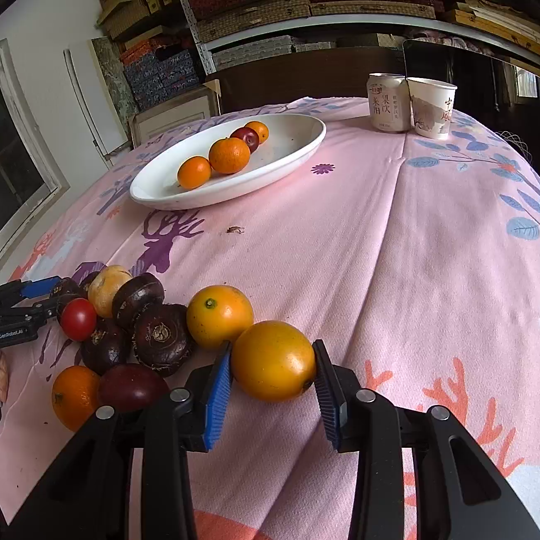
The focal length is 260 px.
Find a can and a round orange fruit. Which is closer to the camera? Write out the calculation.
Can: at (388, 94), depth ≈ 25.4 cm
Round orange fruit: at (220, 312), depth ≈ 12.2 cm
Depths: 12.2 < 25.4
Closer to the camera: round orange fruit
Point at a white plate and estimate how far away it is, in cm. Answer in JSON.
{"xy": [296, 136], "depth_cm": 31.2}
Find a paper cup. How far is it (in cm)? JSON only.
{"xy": [432, 98], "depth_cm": 21.6}
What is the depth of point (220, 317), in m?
0.122
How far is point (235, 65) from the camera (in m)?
0.888
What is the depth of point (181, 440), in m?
0.061
